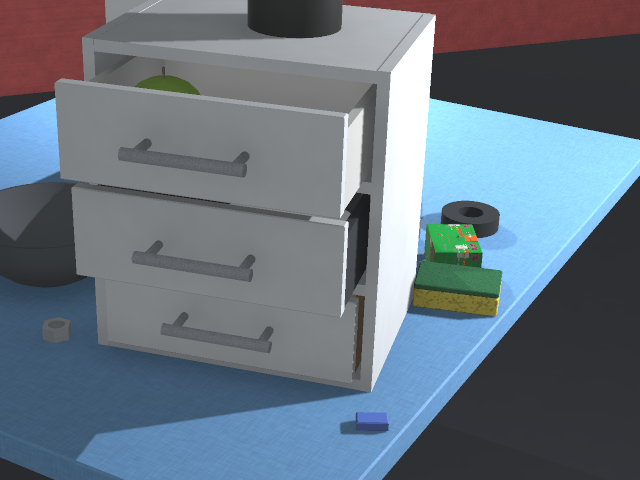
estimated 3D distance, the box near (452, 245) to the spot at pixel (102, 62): 45.7 centimeters
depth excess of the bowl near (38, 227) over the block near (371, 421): 30.8 centimeters
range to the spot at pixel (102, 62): 104.9 centimeters
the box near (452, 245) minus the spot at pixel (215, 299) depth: 21.5 centimeters
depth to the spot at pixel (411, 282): 124.3 centimeters
